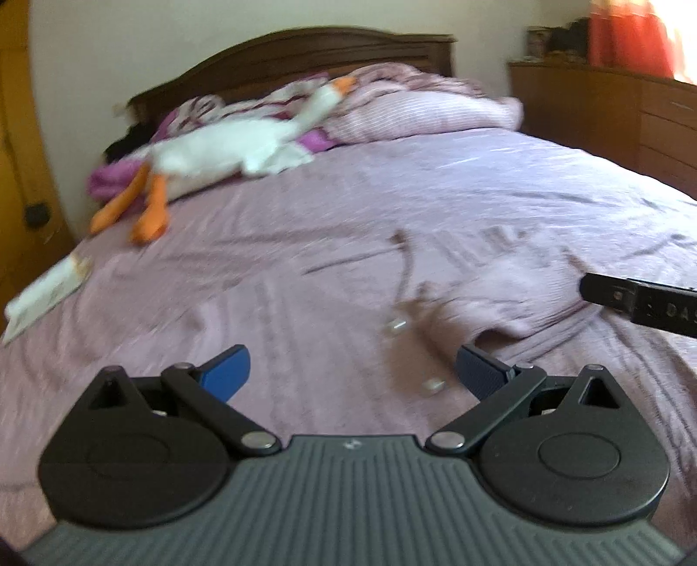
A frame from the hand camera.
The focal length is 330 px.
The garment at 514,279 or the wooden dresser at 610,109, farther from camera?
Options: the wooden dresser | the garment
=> the wooden dresser
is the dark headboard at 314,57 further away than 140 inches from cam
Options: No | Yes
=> No
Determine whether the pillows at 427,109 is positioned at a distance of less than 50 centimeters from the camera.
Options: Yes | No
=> No
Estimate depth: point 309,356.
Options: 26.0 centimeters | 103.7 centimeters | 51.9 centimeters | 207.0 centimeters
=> 26.0 centimeters
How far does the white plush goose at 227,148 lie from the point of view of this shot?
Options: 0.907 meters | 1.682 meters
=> 0.907 meters
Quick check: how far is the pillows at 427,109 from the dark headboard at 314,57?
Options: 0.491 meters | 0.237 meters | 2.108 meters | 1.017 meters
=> 1.017 meters
